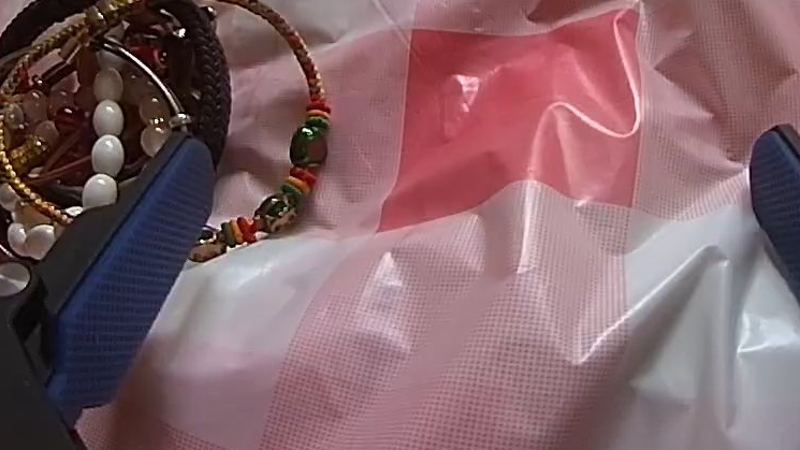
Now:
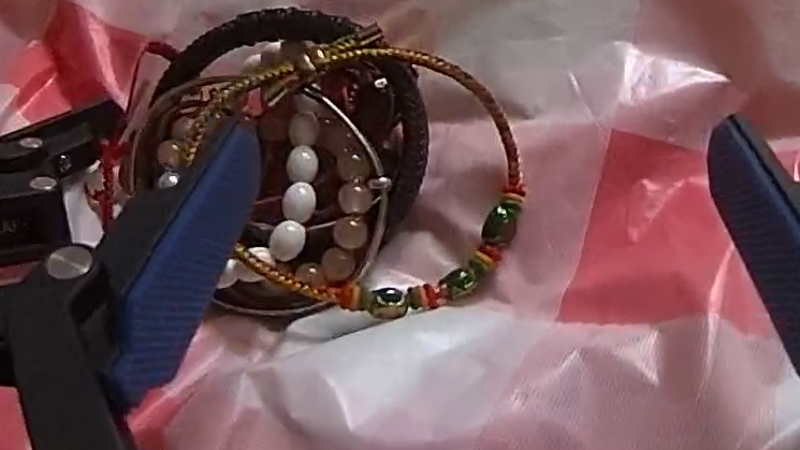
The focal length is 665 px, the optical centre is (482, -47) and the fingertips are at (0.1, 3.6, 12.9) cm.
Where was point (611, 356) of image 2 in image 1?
[428, 249]
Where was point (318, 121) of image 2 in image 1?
[120, 75]
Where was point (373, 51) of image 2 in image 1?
out of view
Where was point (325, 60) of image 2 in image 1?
[114, 9]
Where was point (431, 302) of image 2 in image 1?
[247, 236]
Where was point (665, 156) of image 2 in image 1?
[474, 47]
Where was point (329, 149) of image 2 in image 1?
[132, 101]
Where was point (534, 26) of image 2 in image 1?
out of view
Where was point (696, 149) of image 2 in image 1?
[509, 35]
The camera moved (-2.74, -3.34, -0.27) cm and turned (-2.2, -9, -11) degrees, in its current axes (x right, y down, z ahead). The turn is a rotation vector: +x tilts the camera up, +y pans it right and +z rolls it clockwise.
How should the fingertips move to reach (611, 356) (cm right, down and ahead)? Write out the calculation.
Same point in image 1: (428, 249)
Lens distortion: too large to triangulate
Depth by eye ≈ 11.2 cm
Right of the camera ≈ 2.6 cm
Down from the camera ≈ 8.0 cm
From the fingertips = (right, down, depth) − fingertips = (2.6, 8.0, 11.2) − (0.1, 3.6, 12.9) = (2.5, 4.4, -1.7) cm
Between the fingers? no
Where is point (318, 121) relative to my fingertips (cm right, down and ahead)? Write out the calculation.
Same point in image 1: (120, 75)
Lens distortion: noticeable, but triangulation still works here
With the camera's turn undone = (120, 75) rotated by (2.2, 9, 11) degrees = (234, -15)
Disparity in y = -15 − 121 = -136 px
Pixels from centre = -15 − (-47) = 32 px
Depth = (focal length × move down − pixels from centre × move ahead) ÷ disparity = (665 × (-3.34) − 32 × (-0.27)) ÷ (-136) = (-2221.1 − (-8.64)) ÷ (-136) = -2212.46 ÷ (-136) = 16.3 cm
Right of the camera ≈ -4.2 cm
Down from the camera ≈ 4.3 cm
From the fingertips = (right, down, depth) − fingertips = (-4.2, 4.3, 16.3) − (0.1, 3.6, 12.9) = (-4.3, 0.7, 3.4) cm
Between the fingers? no
